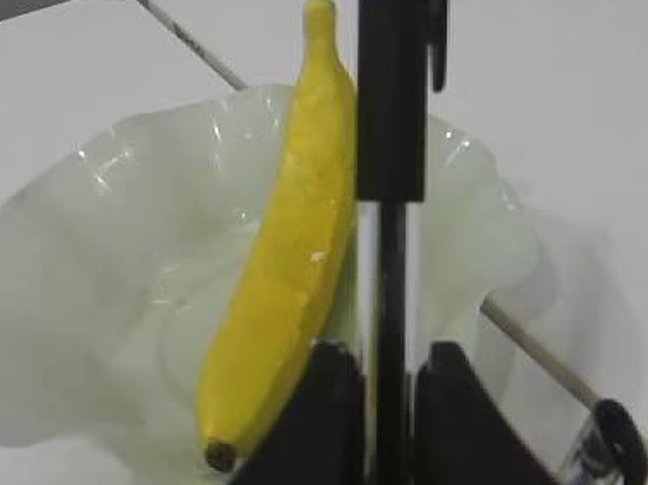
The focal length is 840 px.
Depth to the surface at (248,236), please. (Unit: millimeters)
Somewhere near 422 millimeters.
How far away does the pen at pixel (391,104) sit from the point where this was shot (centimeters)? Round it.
Approximately 10 centimeters.
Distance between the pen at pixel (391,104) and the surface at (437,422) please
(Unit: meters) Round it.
That's roughly 0.04 meters.
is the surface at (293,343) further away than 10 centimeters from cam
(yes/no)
Yes
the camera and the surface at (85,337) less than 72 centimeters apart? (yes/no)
Yes
